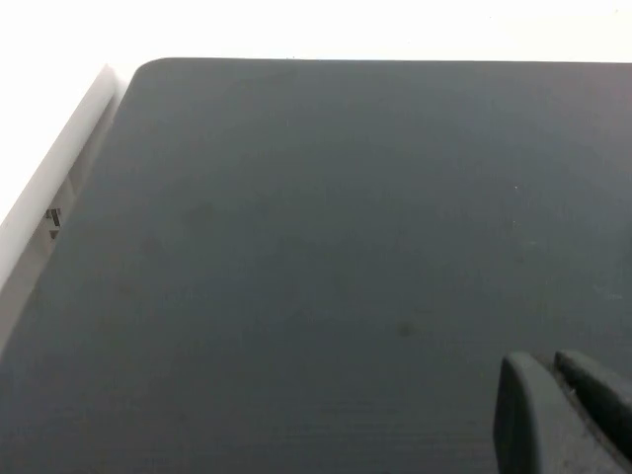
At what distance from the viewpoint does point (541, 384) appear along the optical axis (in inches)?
3.75

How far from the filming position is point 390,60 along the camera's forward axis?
1.864 ft

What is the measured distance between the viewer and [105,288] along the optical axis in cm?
34.0

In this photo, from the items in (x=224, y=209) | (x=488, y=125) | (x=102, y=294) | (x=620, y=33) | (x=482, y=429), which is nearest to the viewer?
(x=482, y=429)

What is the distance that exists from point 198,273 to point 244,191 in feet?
0.273

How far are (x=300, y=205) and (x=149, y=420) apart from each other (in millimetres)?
176

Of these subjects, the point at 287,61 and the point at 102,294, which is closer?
the point at 102,294

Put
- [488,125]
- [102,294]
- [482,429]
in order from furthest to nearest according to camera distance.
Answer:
[488,125], [102,294], [482,429]

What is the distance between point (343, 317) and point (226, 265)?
80 millimetres

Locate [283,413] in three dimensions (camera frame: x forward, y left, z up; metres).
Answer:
(0.280, 0.013, -0.079)

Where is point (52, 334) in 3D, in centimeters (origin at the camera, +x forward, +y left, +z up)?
(31.5, 13.6, -4.7)

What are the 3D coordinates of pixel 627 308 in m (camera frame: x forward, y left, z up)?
(0.332, -0.174, -0.035)

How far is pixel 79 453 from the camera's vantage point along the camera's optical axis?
0.867 ft

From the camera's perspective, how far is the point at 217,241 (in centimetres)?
37.2

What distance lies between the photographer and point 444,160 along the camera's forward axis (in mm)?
441

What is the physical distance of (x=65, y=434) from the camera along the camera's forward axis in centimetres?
27.1

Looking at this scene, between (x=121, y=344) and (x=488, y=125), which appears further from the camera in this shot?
(x=488, y=125)

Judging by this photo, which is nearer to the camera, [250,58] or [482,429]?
[482,429]

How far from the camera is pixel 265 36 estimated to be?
1.862 feet

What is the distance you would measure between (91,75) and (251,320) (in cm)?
34.1

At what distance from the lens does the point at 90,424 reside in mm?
275

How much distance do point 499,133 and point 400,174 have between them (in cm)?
10.1

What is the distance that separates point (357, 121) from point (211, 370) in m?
0.262
